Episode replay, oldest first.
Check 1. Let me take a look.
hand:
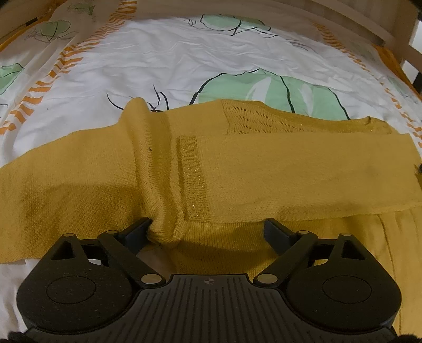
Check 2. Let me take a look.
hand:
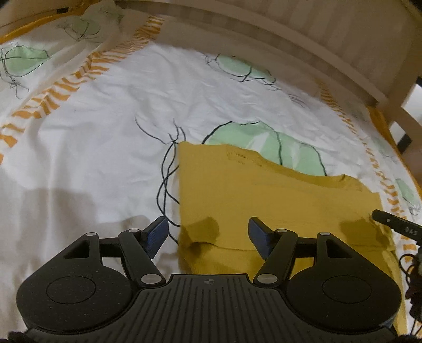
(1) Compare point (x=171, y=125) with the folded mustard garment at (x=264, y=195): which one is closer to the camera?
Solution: The folded mustard garment at (x=264, y=195).
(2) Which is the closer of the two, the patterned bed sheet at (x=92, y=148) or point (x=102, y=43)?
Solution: The patterned bed sheet at (x=92, y=148).
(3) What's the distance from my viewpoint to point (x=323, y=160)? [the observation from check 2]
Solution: 32.8 centimeters.
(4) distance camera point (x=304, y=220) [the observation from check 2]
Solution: 22.2 centimeters.
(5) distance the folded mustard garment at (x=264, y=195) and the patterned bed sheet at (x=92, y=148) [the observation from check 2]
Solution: 22.0 centimeters.
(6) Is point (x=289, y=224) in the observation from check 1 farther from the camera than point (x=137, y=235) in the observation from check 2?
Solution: Yes.
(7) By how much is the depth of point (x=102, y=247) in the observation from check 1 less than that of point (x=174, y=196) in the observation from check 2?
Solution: 12.4 centimeters.
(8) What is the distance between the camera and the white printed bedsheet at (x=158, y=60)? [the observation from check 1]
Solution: 28.4 centimeters.
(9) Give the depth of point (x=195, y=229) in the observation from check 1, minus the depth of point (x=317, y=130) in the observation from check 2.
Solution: -29.4 centimeters.
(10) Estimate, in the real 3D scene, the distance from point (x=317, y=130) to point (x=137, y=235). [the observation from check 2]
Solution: 46.8 centimeters.
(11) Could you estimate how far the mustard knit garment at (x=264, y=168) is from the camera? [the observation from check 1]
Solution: 16.1 centimeters.
